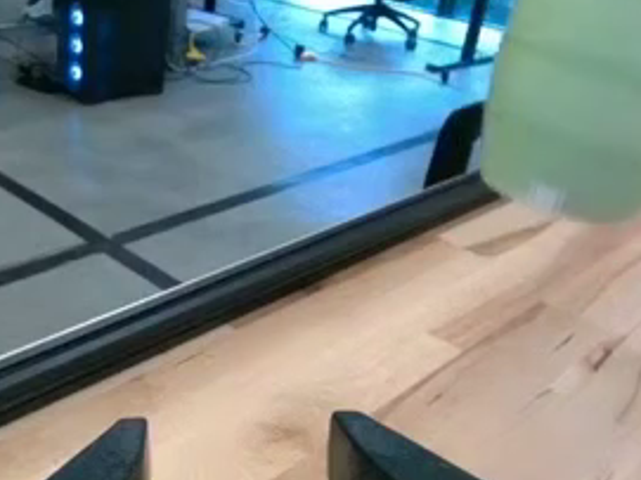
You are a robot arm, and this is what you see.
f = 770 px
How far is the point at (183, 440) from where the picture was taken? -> 12.7 inches.
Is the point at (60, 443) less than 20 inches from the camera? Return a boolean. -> True
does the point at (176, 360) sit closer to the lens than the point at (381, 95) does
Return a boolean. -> True
